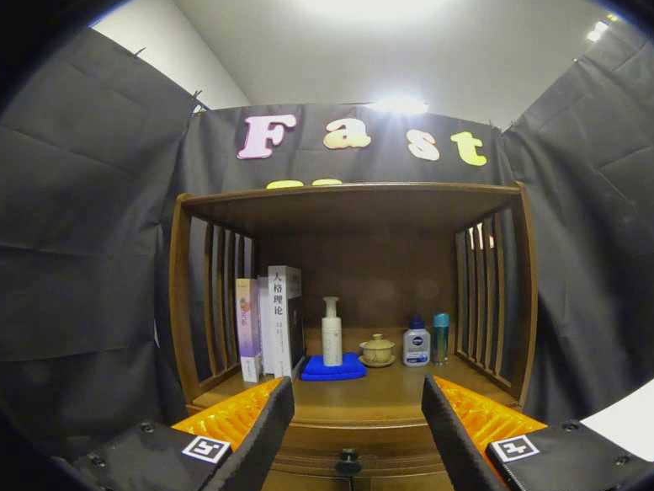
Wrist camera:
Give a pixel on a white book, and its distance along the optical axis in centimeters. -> (284, 319), 50.9 cm
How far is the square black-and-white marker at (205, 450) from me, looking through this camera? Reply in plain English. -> I'd say 5.5 cm.
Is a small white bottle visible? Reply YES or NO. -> YES
